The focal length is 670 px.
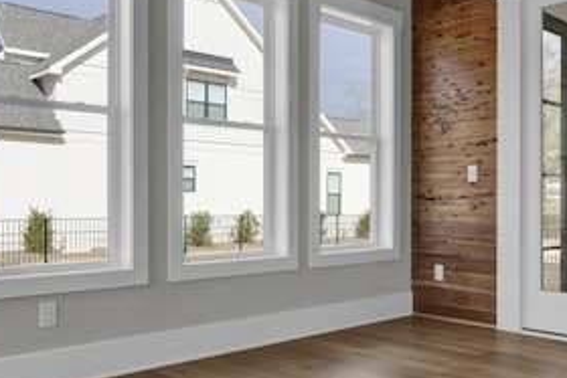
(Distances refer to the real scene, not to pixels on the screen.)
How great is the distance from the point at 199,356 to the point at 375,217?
1.84m

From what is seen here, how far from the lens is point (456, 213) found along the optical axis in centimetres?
499

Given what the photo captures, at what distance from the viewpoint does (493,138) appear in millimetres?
4733

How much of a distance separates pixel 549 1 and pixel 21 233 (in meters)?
3.56

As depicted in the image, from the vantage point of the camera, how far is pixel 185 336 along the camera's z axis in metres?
3.99

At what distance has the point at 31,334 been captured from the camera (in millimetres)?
3494

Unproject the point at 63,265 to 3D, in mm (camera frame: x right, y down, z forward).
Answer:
(-1119, 407, 3707)

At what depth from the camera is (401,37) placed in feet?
17.3

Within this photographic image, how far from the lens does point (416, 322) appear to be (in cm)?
498

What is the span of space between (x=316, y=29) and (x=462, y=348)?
2.38 meters

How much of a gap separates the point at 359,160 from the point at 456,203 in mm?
817

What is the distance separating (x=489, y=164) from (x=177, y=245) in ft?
7.58

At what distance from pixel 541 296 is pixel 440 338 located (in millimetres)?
774

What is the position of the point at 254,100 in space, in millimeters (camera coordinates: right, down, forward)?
(-171, -581, 4473)

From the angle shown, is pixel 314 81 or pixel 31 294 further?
pixel 314 81

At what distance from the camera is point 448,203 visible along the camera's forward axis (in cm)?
506

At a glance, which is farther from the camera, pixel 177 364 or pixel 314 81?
pixel 314 81

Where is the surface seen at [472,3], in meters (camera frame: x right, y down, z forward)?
(1.44, -1.41, 4.91)

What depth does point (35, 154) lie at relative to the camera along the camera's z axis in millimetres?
3629

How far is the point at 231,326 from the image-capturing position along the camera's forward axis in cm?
419
